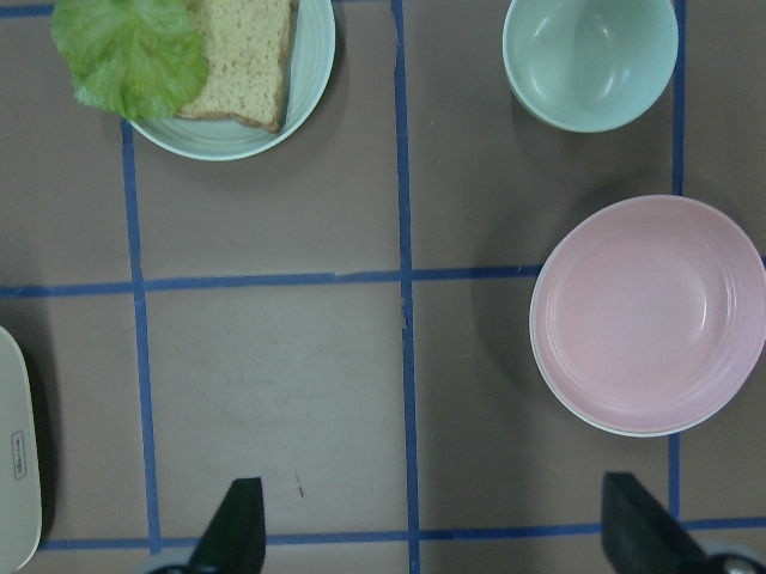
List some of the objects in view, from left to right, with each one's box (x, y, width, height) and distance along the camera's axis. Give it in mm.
white plastic container: [0, 328, 42, 246], 484 mm
green lettuce leaf: [51, 0, 157, 121], 454 mm
light green plate: [132, 0, 203, 161], 476 mm
bread slice: [178, 0, 120, 133], 466 mm
light green bowl: [503, 0, 176, 133], 478 mm
pink bowl: [530, 195, 236, 241], 495 mm

